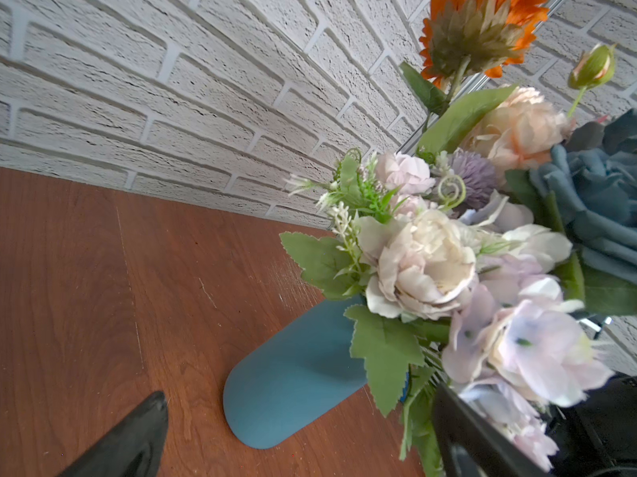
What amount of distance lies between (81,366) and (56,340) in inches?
1.30

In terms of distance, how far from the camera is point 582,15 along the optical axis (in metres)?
0.592

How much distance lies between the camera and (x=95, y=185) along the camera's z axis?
40.0cm

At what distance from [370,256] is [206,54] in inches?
14.75

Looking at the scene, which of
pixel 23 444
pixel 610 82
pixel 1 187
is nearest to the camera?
pixel 23 444

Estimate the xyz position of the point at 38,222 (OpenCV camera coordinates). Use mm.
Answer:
(-328, -18, 293)

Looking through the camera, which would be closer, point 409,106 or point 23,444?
point 23,444

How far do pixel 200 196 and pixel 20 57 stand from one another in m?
0.286

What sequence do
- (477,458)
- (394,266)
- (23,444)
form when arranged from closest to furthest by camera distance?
(477,458) < (394,266) < (23,444)

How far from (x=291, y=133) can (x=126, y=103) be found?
0.279 m

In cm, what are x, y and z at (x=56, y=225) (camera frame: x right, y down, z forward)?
(-31.7, -1.4, 30.4)

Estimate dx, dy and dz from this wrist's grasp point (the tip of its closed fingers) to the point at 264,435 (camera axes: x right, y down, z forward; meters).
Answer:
(-0.051, 0.141, 0.182)

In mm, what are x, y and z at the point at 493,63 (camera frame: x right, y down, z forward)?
(122, -114, 201)

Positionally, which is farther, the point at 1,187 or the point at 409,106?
the point at 409,106

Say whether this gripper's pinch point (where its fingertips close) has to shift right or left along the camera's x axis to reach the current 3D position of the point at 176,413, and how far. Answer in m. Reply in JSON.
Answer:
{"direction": "left", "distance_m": 0.143}

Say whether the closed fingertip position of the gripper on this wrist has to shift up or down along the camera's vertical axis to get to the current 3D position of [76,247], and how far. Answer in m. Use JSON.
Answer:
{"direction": "up", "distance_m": 0.044}

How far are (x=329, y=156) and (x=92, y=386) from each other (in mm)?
572

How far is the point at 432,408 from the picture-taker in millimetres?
93

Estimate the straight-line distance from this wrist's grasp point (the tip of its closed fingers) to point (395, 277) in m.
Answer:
0.074

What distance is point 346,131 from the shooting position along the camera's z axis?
619 mm

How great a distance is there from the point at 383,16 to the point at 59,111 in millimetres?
492

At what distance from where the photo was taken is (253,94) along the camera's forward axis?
17.48 inches

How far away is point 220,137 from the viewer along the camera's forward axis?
0.464 meters

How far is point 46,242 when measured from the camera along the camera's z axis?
285 mm

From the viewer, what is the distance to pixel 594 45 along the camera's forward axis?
0.578m

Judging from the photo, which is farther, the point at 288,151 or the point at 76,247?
the point at 288,151

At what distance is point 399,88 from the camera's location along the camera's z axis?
1.984ft
